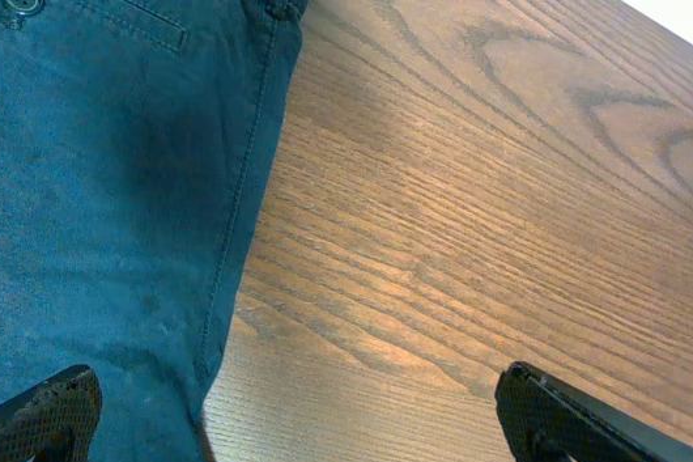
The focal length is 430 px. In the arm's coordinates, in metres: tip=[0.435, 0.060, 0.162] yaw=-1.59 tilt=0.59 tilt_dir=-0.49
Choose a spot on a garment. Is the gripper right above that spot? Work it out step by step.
Garment: pixel (80, 118)
Going straight down, the gripper lands at: (219, 310)
Error right in the image ~ -0.069 m
Error up in the image ~ 0.093 m
Image right, in the arm's axes = (cos(yaw), sin(yaw)) = (cos(-1.59), sin(-1.59)) = (-0.019, -1.000)
Image up, in the arm's axes = (-sin(yaw), cos(yaw)) = (1.000, -0.019)
Move = error right * image right + error up * image up = -0.069 * (-0.019, -1.000) + 0.093 * (1.000, -0.019) = (0.094, 0.067) m
New position = tip + move = (0.435, 0.060) + (0.094, 0.067) = (0.529, 0.127) m
Length of the move = sqrt(0.094**2 + 0.067**2) = 0.115 m
Lined up (within 0.02 m)? 0.115 >= 0.02, so no
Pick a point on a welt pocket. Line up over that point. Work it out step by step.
Welt pocket: pixel (132, 18)
Going straight down, the gripper lands at: (219, 310)
Error right in the image ~ -0.049 m
Error up in the image ~ 0.143 m
Image right, in the arm's axes = (cos(yaw), sin(yaw)) = (cos(-1.59), sin(-1.59)) = (-0.019, -1.000)
Image up, in the arm's axes = (-sin(yaw), cos(yaw)) = (1.000, -0.019)
Move = error right * image right + error up * image up = -0.049 * (-0.019, -1.000) + 0.143 * (1.000, -0.019) = (0.144, 0.046) m
New position = tip + move = (0.435, 0.060) + (0.144, 0.046) = (0.579, 0.106) m
Length of the move = sqrt(0.144**2 + 0.046**2) = 0.151 m
Lined up already (within 0.02 m)? 0.151 >= 0.02, so no
